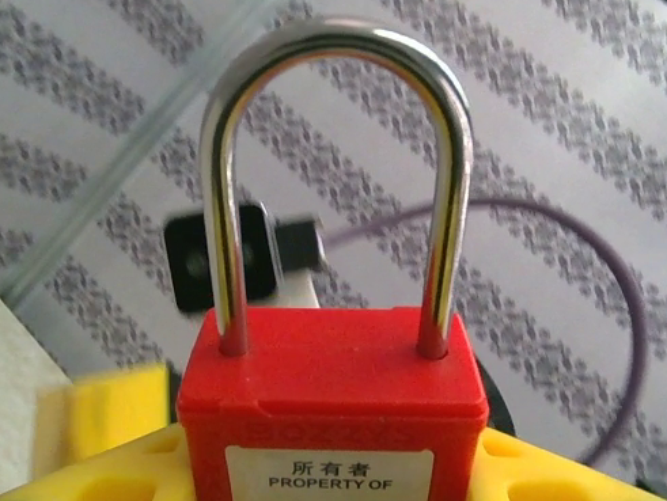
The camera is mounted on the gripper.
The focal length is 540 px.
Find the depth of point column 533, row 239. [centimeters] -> 72.3 cm
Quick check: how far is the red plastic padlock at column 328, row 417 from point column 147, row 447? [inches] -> 1.3 in
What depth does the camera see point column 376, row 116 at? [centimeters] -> 77.6 cm
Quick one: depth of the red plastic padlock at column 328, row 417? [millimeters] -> 65 mm
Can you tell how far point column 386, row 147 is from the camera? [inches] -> 30.3 in
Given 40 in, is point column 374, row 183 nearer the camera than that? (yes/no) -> yes
